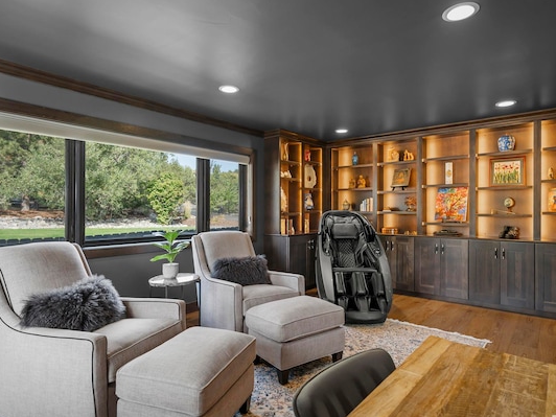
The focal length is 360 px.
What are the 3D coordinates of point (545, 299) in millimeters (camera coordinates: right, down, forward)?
(3046, 1037, 4020)

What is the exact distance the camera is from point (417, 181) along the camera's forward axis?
5139 mm

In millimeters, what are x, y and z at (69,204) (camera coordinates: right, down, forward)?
(-1948, -39, 3338)

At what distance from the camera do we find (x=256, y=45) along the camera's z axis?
244 cm

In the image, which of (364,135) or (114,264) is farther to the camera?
(364,135)

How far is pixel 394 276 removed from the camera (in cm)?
517

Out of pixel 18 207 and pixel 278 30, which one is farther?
pixel 18 207

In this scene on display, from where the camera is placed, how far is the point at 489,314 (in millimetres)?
4177

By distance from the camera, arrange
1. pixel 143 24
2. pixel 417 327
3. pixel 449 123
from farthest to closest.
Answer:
pixel 449 123, pixel 417 327, pixel 143 24

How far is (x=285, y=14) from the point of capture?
2046 millimetres

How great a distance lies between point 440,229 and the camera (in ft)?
17.0

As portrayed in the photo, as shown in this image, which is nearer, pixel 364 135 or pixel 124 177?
pixel 124 177

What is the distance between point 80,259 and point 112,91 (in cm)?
174

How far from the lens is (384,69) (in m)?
2.87

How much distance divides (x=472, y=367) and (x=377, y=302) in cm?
284

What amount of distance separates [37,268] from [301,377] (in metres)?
1.93

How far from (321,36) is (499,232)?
152 inches

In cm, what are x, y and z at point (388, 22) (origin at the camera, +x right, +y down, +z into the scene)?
(66, -112, 214)

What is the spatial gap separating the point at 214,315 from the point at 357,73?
2387mm

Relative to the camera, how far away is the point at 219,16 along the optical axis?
81.5 inches

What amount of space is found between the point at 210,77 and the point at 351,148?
3519 millimetres

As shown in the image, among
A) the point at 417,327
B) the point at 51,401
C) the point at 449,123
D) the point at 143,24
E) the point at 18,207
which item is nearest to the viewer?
the point at 51,401

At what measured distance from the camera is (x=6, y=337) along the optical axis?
6.43 feet
